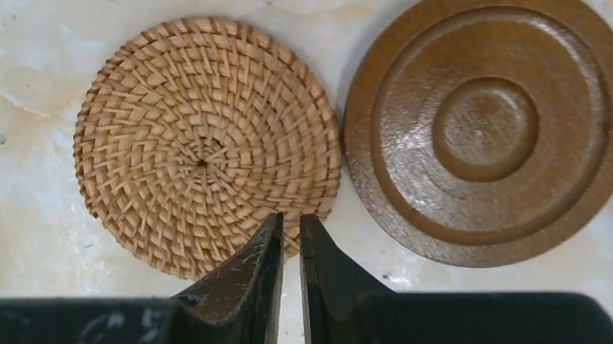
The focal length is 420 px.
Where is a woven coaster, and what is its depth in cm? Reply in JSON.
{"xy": [206, 134], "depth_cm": 16.3}
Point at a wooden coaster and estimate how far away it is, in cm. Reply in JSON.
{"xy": [490, 119], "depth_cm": 15.8}
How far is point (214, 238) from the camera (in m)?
0.17
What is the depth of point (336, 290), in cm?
7.7
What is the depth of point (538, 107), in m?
0.15
